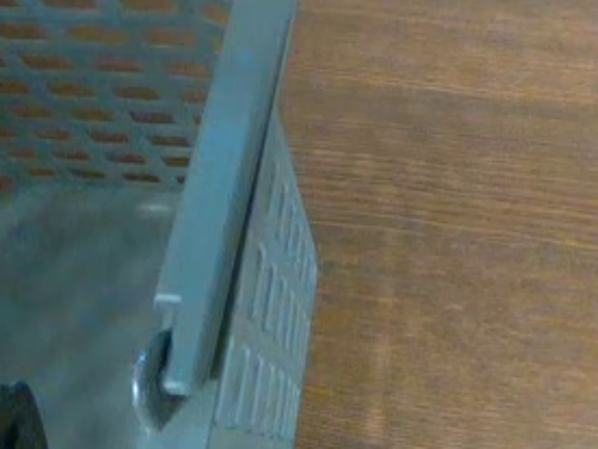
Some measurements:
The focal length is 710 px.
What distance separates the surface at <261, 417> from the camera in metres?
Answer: 0.307 meters
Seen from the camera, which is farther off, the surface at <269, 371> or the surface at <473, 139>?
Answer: the surface at <473, 139>
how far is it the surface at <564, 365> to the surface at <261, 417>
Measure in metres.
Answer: 0.200 meters
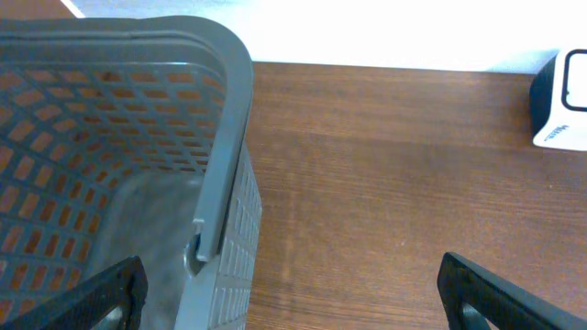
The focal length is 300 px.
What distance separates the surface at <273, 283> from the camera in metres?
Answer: 0.414 meters
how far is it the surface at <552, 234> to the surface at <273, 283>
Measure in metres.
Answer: 0.385 meters
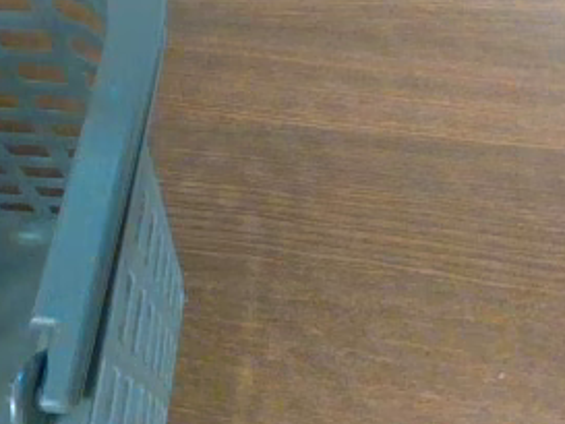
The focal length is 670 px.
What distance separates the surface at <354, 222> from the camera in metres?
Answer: 0.472 meters
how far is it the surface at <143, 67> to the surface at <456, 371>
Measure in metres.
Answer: 0.304 meters
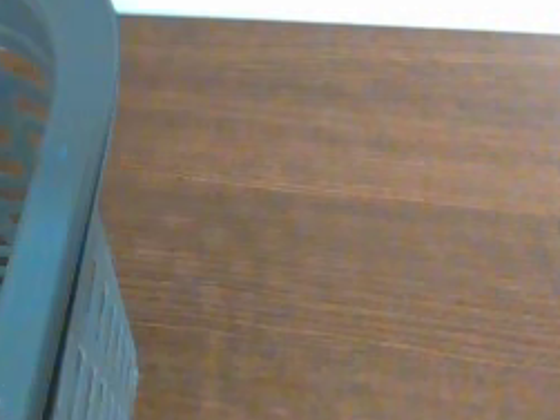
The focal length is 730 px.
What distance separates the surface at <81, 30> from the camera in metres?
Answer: 0.224 meters
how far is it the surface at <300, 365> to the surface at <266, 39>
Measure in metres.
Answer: 0.261 meters
